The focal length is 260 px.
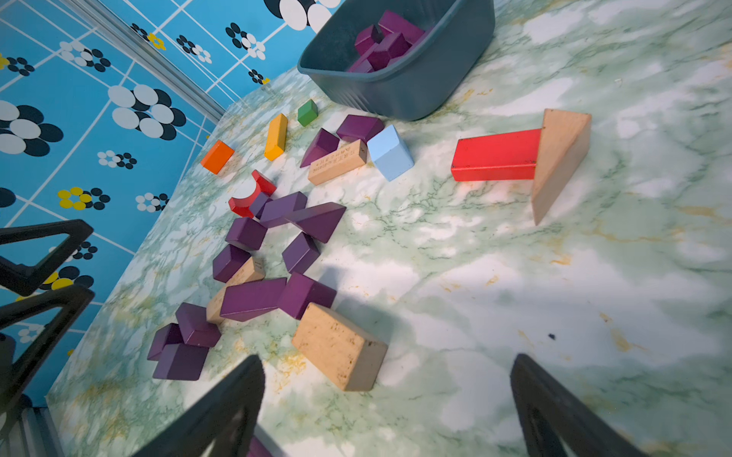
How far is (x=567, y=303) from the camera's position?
136mm

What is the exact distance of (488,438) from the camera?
12.7 centimetres

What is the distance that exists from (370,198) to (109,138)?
0.717 m

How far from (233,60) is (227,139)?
0.197m

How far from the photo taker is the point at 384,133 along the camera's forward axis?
0.234 metres

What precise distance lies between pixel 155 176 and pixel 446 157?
758mm

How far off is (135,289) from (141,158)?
0.348m

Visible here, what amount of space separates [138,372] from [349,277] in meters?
0.324

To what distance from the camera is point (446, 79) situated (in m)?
0.234

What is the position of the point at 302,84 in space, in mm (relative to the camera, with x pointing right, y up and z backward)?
(-149, 249, -488)

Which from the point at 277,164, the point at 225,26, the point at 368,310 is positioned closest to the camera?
the point at 368,310

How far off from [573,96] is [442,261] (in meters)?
0.152

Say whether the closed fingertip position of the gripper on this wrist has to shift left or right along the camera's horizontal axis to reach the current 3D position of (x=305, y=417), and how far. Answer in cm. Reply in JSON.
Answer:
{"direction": "left", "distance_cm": 5.3}

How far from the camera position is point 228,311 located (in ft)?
0.797

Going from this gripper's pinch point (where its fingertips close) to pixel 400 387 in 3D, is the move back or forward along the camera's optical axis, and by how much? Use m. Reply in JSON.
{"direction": "forward", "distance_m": 0.062}

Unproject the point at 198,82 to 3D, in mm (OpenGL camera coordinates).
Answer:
(-497, 360, -696)

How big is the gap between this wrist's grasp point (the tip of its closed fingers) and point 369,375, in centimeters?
7.6

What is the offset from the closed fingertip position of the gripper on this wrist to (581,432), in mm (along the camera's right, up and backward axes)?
(47, 4, 34)

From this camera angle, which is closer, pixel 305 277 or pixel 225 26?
pixel 305 277

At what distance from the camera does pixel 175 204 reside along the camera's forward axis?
22.03 inches

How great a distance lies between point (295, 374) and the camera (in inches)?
7.83

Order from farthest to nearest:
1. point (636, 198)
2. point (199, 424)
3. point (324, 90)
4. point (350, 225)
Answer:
point (324, 90)
point (350, 225)
point (636, 198)
point (199, 424)

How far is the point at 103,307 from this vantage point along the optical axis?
487mm

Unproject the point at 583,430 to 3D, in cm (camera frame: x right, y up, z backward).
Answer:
(4.8, -4.7, -6.1)

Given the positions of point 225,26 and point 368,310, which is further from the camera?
point 225,26

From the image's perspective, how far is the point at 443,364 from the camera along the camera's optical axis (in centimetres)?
15.2

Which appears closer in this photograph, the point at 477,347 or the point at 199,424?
the point at 199,424
